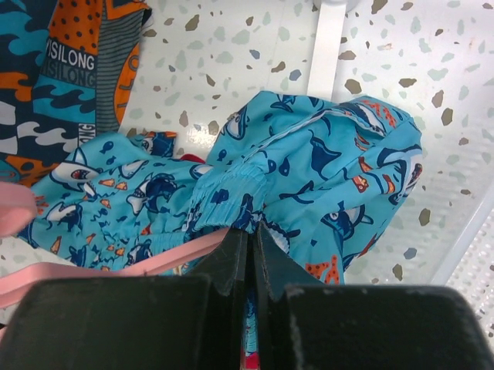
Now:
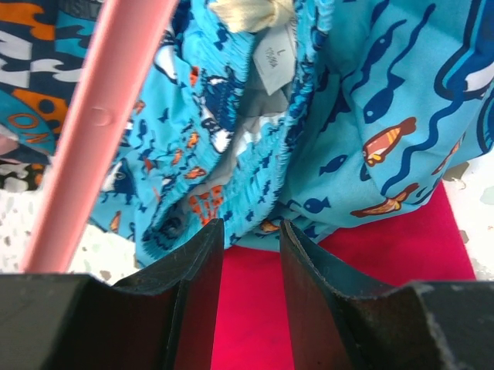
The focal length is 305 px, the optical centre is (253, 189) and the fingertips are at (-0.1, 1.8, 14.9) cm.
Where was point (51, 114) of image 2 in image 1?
[28, 171]
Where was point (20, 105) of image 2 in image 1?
[8, 167]
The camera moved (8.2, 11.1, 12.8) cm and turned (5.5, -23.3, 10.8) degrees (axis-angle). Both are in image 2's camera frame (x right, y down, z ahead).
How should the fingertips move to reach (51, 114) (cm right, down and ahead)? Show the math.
Same point in image 1: (28, 171)
Lens distortion: small
With the camera's turn undone = (28, 171) rotated by (-5.5, 23.3, -10.8) degrees = (184, 226)
Shift in x = 184 - 51 = 133 px
Pixels from centre = 184 - 253 = -69 px
Depth = (focal length * move right - pixels from centre * move ahead) / shift = (305 * 8.2 - (-69) * 12.8) / 133 = (2501 - (-883.2)) / 133 = 3384.2 / 133 = 25.4 cm
Right of the camera: about -17.1 cm
Down from the camera: about -6.4 cm
Offset = (right, down, depth) - fingertips = (-17.1, -6.4, 25.4) - (-0.1, 1.8, 14.9) = (-17.0, -8.2, 10.5) cm
Would the fingertips close on that exact spot? no
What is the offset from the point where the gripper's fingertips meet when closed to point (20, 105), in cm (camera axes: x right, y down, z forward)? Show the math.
Same point in image 1: (8, 167)
Lens distortion: small
With the camera's turn undone = (8, 167) rotated by (-5.5, 23.3, -10.8) degrees = (170, 225)
Shift in x = 170 - 20 = 150 px
Pixels from centre = 170 - 253 = -83 px
Depth = (focal length * move right - pixels from centre * move ahead) / shift = (305 * 8.2 - (-83) * 12.8) / 150 = (2501 - (-1062.4)) / 150 = 3563.4 / 150 = 23.8 cm
Right of the camera: about -18.5 cm
Down from the camera: about -6.7 cm
Offset = (right, down, depth) - fingertips = (-18.5, -6.7, 23.8) - (-0.1, 1.8, 14.9) = (-18.4, -8.5, 8.9) cm
Would the fingertips close on that exact spot? no
